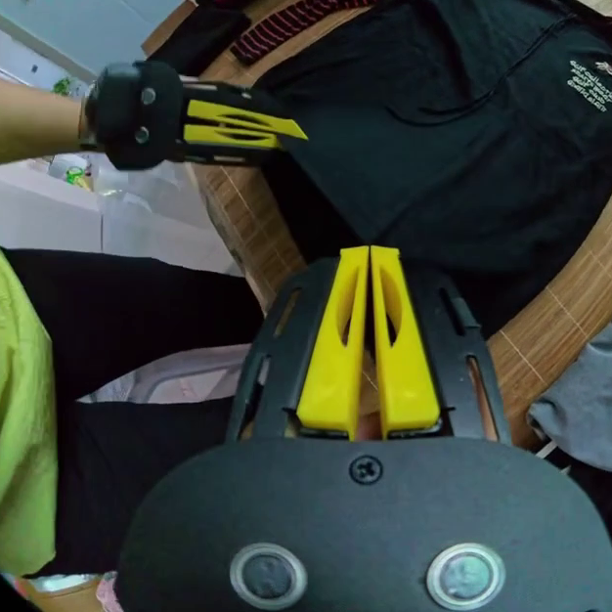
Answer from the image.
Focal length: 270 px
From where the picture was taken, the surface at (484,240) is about 18.2 cm away.
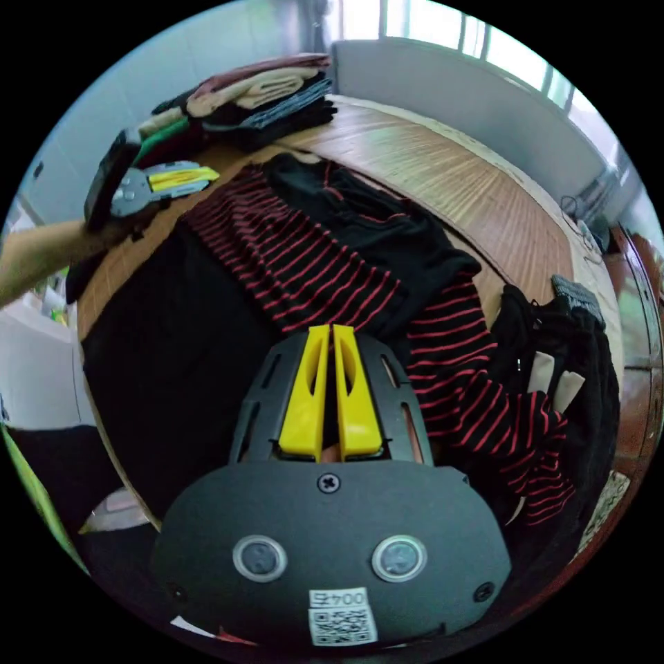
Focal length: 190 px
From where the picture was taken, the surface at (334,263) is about 19.1 cm away.
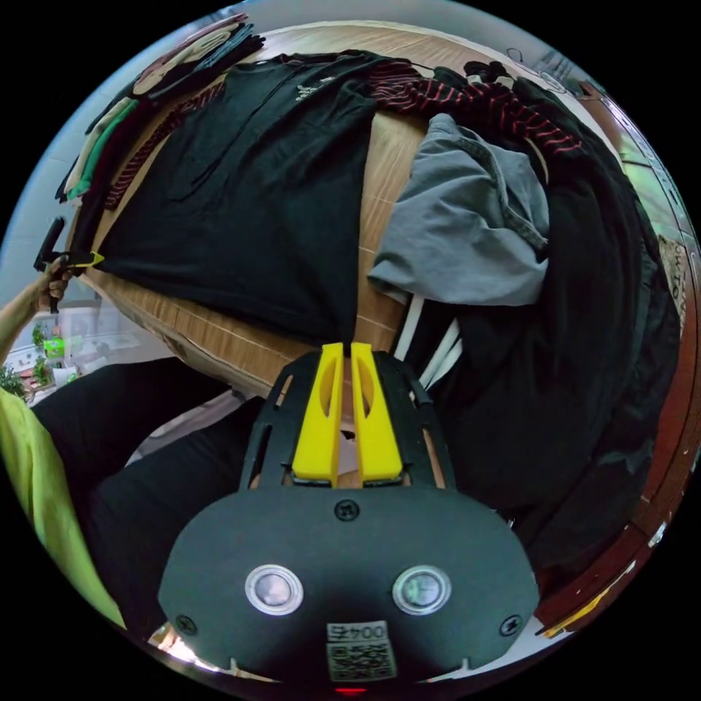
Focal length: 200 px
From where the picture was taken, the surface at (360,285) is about 16.7 cm away.
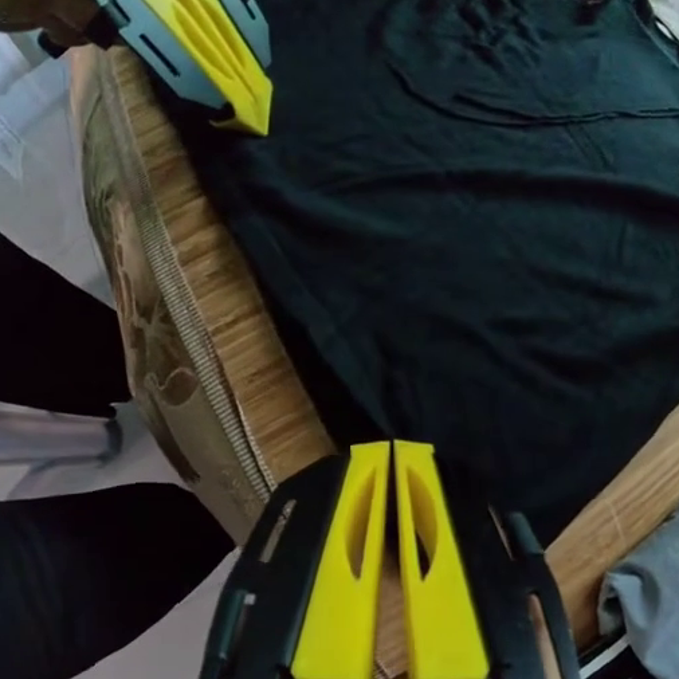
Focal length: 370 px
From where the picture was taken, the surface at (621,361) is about 16.3 cm away.
